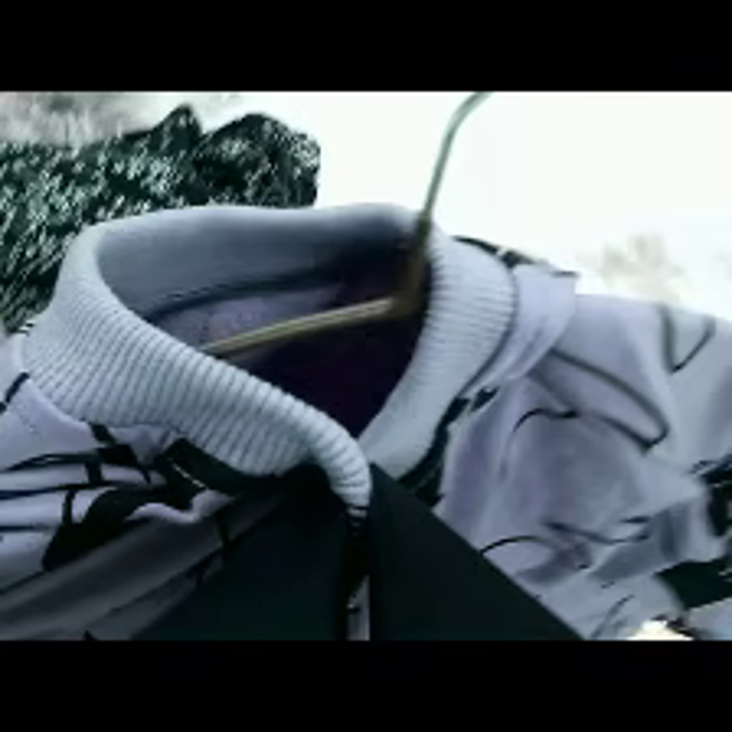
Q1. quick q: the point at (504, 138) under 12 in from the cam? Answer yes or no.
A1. No.

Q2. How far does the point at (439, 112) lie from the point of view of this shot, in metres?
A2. I'd estimate 0.722 m.

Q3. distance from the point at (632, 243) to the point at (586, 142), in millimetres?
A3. I'd say 108 mm.

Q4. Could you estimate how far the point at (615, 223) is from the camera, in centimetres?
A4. Roughly 66.4 cm from the viewpoint.

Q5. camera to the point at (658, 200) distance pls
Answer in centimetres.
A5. 66.9 cm, roughly.

